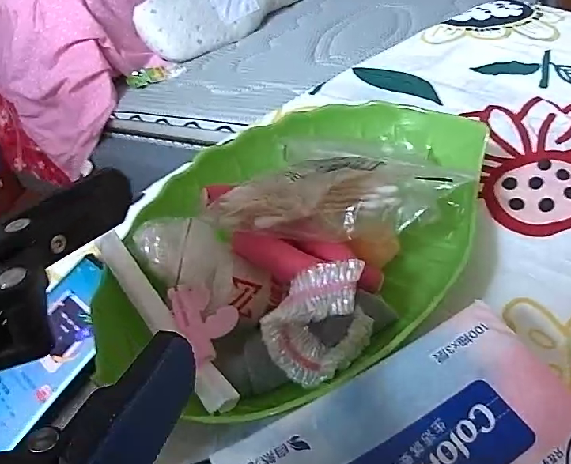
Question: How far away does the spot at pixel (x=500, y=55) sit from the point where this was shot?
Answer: The depth is 0.416 m.

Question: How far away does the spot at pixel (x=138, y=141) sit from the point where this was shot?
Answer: The depth is 1.212 m.

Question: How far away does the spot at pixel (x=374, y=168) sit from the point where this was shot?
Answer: The depth is 0.213 m.

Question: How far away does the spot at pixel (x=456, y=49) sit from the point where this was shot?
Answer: The depth is 0.441 m.

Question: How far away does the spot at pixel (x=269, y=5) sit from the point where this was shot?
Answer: The depth is 1.500 m.

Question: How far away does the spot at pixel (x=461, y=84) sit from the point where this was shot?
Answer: The depth is 0.387 m.

